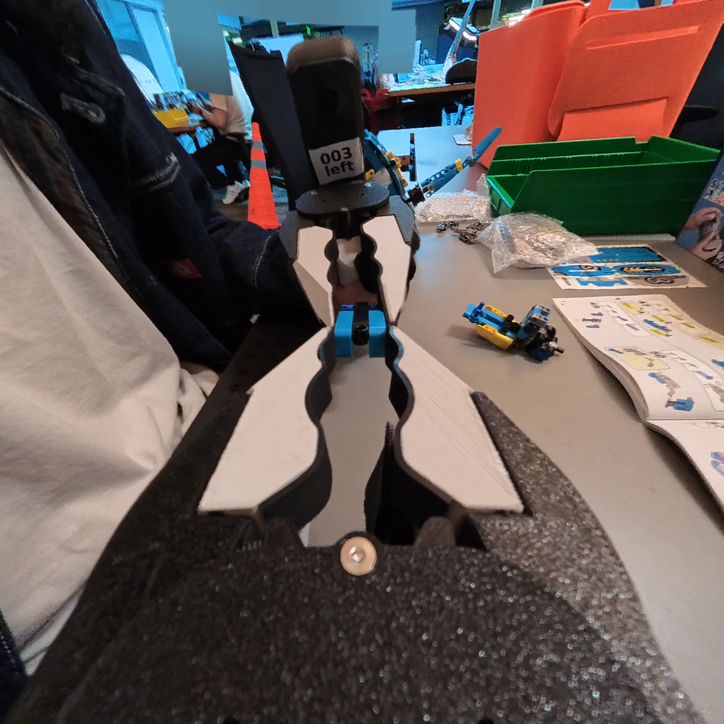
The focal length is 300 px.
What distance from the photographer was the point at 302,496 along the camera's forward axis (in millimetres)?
70

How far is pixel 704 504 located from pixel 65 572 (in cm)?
42.3

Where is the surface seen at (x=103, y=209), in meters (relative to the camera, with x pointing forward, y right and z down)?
(0.222, -0.189, -0.112)

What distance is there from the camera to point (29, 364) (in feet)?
0.632

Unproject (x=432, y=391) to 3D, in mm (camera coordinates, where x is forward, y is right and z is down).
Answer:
(94, 22, 9)

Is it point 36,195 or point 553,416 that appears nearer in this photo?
point 36,195

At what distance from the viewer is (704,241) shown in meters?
0.421

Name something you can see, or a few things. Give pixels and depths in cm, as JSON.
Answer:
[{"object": "small blue-yellow model", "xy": [509, 331], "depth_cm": 31.8}, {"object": "green bin", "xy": [595, 188], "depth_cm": 45.1}, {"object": "blue bricks", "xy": [344, 333], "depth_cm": 14.1}, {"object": "booklet", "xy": [646, 352], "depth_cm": 28.5}]

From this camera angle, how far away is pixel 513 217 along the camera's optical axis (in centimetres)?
46.5

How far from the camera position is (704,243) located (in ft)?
1.383

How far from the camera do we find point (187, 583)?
48 mm

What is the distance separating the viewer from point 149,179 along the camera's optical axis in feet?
0.807

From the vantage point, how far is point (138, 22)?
13.749 ft

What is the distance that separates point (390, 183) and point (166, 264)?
1.108 ft

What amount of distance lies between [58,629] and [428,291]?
0.450m

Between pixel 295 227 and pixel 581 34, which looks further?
pixel 581 34

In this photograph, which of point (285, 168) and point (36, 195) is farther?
point (285, 168)

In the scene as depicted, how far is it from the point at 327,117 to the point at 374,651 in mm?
262
